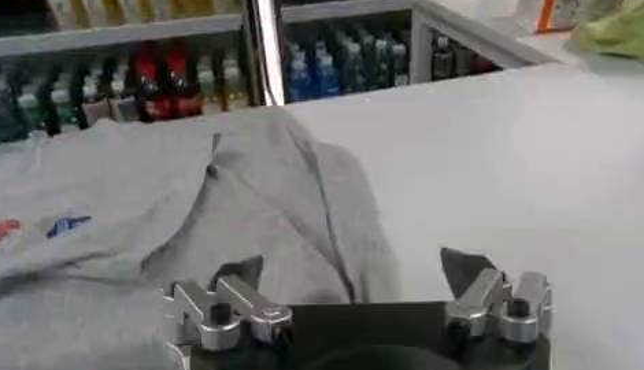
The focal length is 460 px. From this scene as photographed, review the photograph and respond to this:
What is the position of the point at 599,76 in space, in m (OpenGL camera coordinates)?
(0.341, 0.134, -0.533)

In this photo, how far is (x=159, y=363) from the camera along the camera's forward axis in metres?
0.244

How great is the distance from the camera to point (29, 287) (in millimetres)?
296

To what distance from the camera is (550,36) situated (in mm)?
680

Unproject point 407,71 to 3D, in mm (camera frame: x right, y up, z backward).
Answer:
(256, 336, -1327)

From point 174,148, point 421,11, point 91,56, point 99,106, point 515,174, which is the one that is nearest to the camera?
point 515,174

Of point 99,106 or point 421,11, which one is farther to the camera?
point 99,106

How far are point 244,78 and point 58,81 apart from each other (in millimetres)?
501

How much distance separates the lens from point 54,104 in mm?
1195

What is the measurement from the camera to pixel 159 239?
324mm

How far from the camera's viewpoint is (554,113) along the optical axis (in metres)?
0.454

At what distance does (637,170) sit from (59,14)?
3.891 feet

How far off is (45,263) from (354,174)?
229 millimetres

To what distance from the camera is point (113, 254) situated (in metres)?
0.315

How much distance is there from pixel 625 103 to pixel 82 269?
0.530 meters

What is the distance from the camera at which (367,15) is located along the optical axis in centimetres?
139.5

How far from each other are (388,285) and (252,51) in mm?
955

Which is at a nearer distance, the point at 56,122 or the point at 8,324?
the point at 8,324

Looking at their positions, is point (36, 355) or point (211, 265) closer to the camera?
point (36, 355)

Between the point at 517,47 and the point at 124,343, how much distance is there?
2.137 feet

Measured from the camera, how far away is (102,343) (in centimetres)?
25.6

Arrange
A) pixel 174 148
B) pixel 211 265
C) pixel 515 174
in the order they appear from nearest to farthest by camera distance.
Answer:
pixel 211 265 → pixel 515 174 → pixel 174 148

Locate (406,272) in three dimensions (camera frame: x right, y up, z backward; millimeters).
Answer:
(53, -55, -286)
